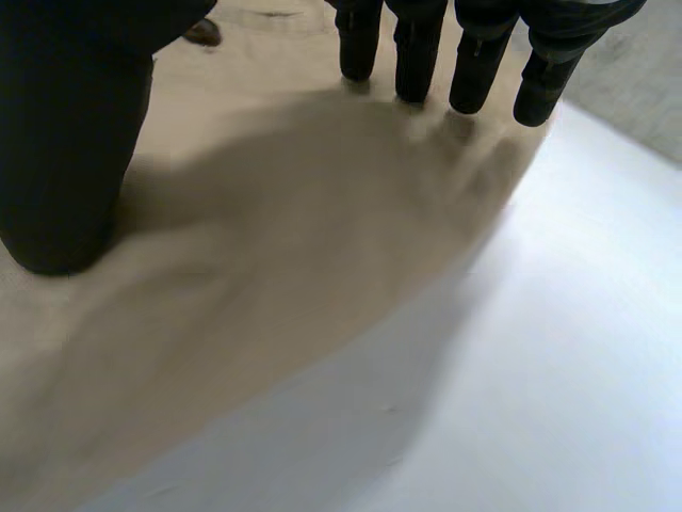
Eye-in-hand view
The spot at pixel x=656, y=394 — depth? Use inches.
6.9 inches
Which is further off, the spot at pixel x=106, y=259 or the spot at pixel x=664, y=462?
the spot at pixel x=664, y=462
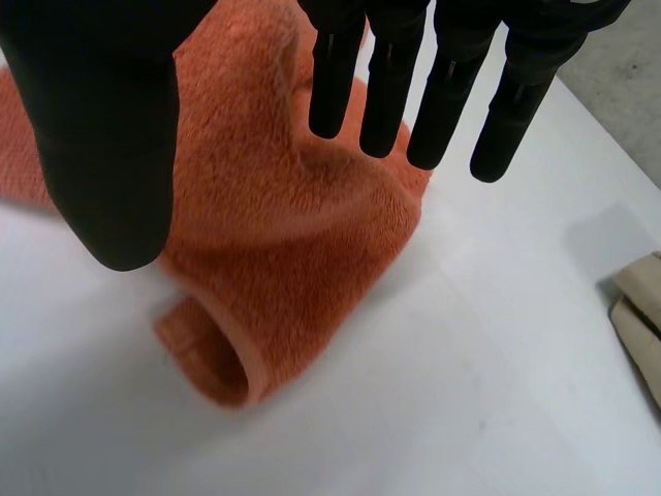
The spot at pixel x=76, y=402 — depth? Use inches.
5.6 inches
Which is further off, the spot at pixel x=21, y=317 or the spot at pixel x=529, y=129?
the spot at pixel x=529, y=129
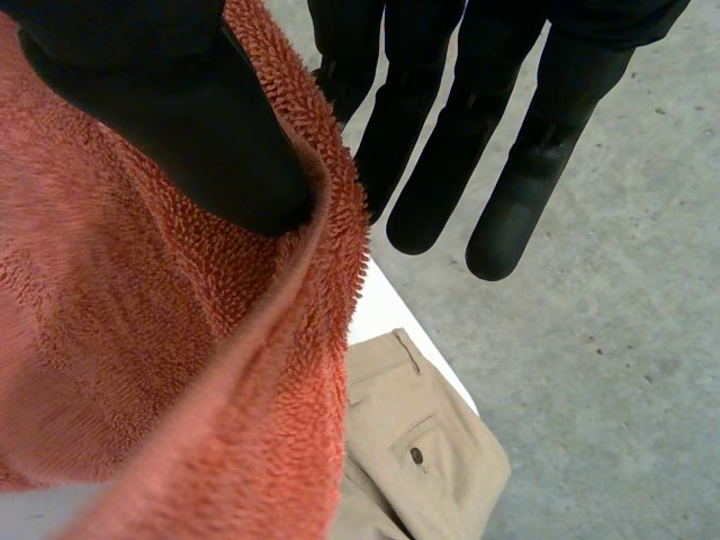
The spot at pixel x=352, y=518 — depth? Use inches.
12.5 inches
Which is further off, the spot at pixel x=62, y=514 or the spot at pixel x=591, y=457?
the spot at pixel x=591, y=457
